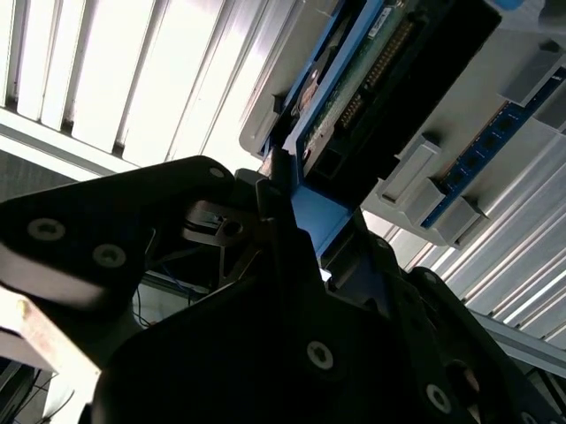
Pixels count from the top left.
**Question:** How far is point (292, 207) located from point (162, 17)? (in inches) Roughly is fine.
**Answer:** They're about 7 in apart.

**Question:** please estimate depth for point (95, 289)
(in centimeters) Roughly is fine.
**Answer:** It's about 6 cm away.

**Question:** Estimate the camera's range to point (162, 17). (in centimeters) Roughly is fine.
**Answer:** 23 cm.

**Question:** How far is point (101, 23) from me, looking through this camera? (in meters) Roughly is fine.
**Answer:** Roughly 0.23 m from the viewpoint.

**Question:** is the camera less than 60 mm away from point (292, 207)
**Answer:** no

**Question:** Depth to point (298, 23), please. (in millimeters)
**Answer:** Roughly 225 mm.

